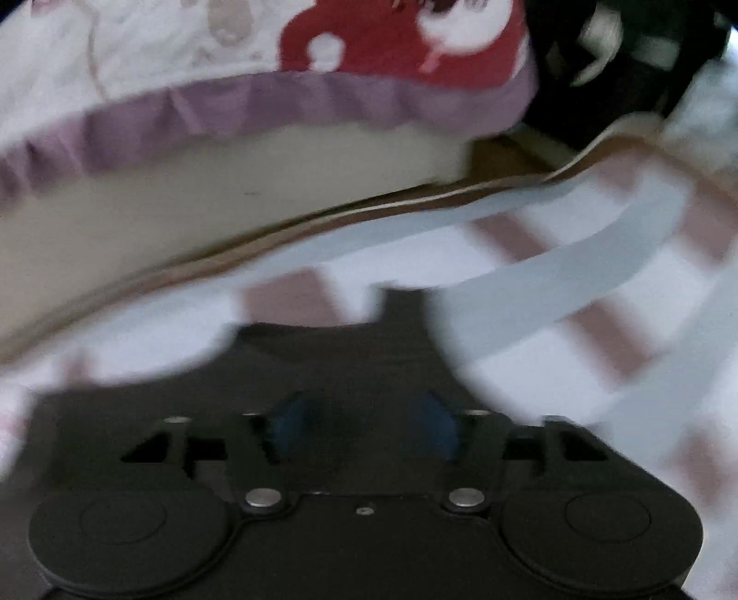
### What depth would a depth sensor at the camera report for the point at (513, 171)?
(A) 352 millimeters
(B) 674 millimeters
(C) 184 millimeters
(A)

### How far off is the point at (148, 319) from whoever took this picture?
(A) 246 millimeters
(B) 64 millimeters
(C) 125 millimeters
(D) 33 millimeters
(A)

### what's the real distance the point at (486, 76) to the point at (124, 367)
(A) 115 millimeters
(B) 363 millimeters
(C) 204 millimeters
(B)

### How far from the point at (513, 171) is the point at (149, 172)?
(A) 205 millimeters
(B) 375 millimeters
(B)

